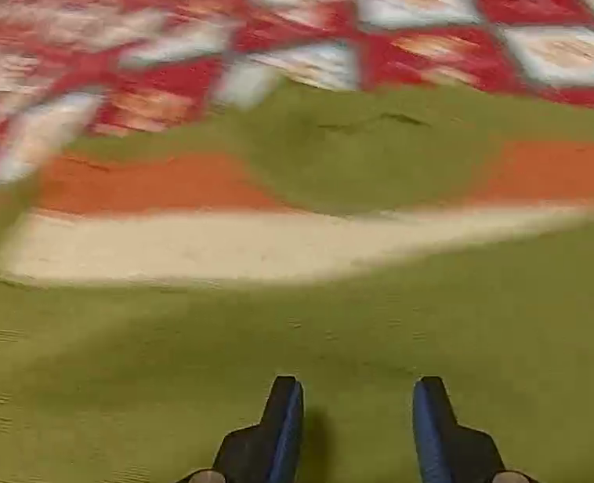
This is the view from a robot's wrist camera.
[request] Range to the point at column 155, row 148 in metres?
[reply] 0.251 m
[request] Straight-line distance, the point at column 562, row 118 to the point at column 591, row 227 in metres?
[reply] 0.080 m
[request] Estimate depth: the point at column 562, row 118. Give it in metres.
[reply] 0.214 m
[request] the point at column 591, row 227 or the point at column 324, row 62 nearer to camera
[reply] the point at column 591, row 227
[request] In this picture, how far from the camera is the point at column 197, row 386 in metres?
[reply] 0.152 m
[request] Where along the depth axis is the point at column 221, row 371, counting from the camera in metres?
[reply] 0.155 m
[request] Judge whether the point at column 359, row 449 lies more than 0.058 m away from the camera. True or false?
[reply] true
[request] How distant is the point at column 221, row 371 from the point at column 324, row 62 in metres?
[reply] 0.218 m
